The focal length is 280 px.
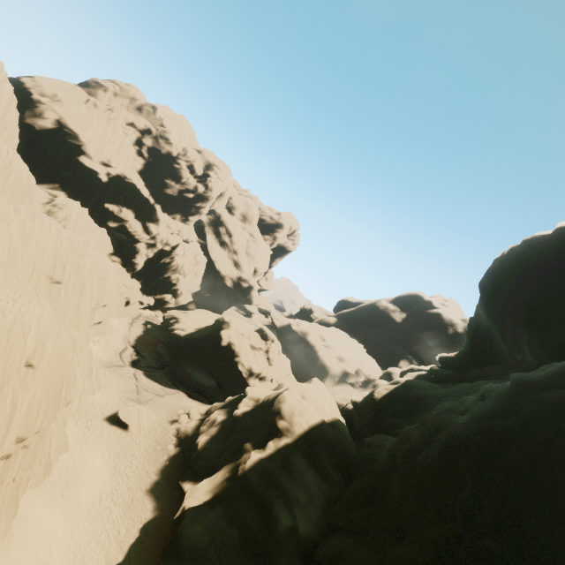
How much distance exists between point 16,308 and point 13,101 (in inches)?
1846

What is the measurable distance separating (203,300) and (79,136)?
44.4m

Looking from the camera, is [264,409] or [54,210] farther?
[54,210]

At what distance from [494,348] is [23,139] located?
7893 centimetres

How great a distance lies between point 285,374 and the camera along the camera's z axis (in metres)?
54.8

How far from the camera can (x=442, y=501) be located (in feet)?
45.0

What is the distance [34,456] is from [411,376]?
46159mm

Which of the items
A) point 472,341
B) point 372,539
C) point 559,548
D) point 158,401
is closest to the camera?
point 559,548

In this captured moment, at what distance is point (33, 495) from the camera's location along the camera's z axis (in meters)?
17.8

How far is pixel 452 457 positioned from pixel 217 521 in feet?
52.0

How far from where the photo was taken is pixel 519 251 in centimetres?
3569

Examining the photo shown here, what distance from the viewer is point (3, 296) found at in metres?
16.5

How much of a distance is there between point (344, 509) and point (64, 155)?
210 ft

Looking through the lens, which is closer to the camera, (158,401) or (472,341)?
(158,401)

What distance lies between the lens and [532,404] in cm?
1280

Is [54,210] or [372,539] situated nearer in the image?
[372,539]

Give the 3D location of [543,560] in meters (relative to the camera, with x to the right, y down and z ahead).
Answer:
(10.01, 10.65, 10.84)

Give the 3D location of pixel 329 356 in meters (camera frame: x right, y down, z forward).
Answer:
(12.79, 19.96, 76.50)

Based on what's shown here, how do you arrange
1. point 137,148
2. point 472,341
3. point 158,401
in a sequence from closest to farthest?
1. point 158,401
2. point 472,341
3. point 137,148

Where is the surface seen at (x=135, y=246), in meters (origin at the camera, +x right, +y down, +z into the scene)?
(-28.94, -7.04, 55.62)

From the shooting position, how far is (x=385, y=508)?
18.8 m

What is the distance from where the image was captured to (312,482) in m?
22.7

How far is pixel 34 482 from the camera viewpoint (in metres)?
18.2
